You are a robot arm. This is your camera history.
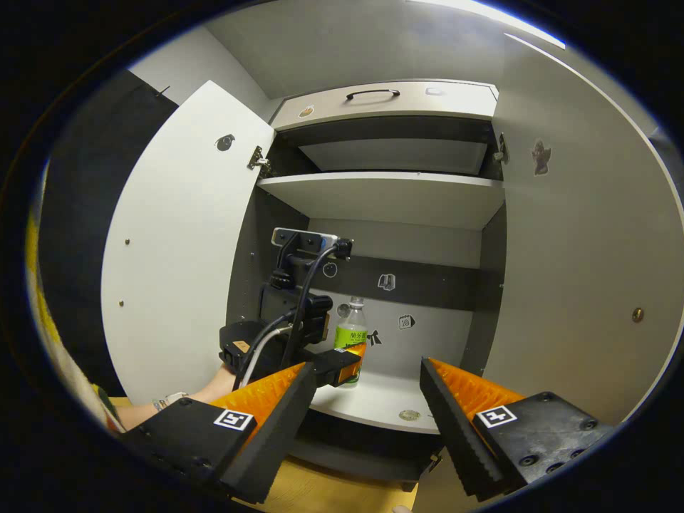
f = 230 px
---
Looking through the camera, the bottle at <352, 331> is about 41 centimetres away.
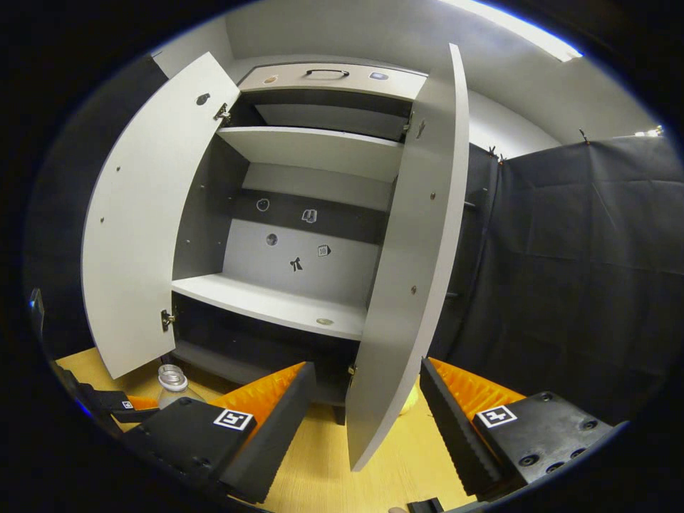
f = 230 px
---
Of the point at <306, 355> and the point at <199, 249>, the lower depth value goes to the point at <199, 249>.
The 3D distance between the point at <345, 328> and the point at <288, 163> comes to 55 centimetres.
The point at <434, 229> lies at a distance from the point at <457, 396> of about 16 centimetres.
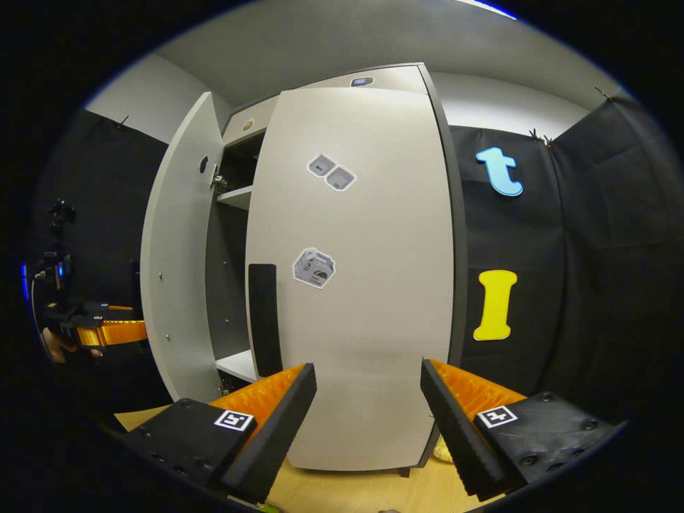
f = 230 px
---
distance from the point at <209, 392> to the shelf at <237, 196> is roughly 50 centimetres
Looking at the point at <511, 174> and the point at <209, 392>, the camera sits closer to the point at <209, 392>.
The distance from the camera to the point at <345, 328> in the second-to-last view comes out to 44 centimetres.
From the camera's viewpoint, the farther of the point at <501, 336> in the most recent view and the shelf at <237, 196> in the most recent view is the point at <501, 336> in the most recent view.
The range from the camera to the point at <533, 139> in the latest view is 70 centimetres.
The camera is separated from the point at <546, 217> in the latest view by 65 centimetres.
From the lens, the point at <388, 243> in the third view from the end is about 55 centimetres away.
